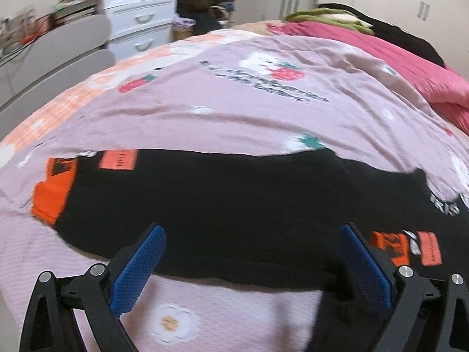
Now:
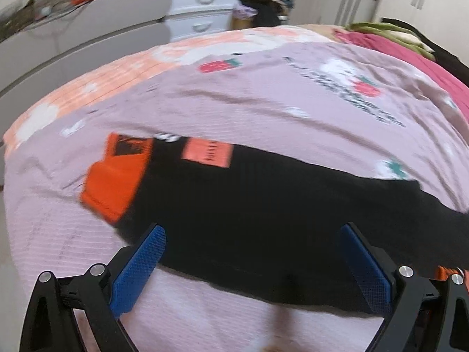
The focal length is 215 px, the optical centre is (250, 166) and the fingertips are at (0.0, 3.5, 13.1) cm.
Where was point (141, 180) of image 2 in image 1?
[71, 190]
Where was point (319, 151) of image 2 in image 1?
[219, 140]
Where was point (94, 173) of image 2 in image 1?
[39, 190]
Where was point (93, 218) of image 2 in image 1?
[42, 226]
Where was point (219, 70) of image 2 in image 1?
[135, 87]
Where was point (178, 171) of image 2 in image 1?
[97, 179]
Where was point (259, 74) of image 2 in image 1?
[172, 83]
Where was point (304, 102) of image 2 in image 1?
[211, 99]
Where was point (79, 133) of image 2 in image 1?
[30, 163]
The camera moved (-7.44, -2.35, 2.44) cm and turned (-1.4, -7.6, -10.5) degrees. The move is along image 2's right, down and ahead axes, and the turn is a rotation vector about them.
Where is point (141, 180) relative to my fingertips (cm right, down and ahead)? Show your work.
In image 1: (71, 190)
Lens distortion: too large to triangulate
Depth by eye ≈ 16.5 cm
Right of the camera ≈ -9.2 cm
Down from the camera ≈ 1.1 cm
From the fingertips = (right, down, depth) - fingertips = (-9.2, 1.1, 16.5) - (0.0, 3.5, 13.1) = (-9.2, -2.4, 3.4) cm
Between the fingers? no
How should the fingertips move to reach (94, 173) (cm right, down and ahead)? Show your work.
In image 1: (39, 190)
Lens distortion: too large to triangulate
Depth by eye ≈ 15.1 cm
Right of the camera ≈ -13.6 cm
Down from the camera ≈ 0.5 cm
From the fingertips = (right, down, depth) - fingertips = (-13.6, 0.5, 15.1) - (0.0, 3.5, 13.1) = (-13.6, -3.0, 2.0) cm
Between the fingers? no
